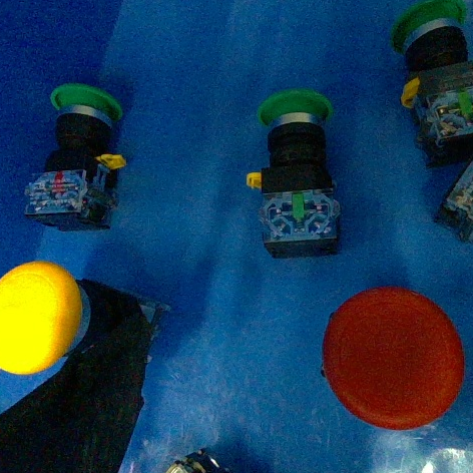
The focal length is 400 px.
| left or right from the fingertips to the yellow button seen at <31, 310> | left |
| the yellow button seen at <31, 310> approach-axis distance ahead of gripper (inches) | 1.0 |
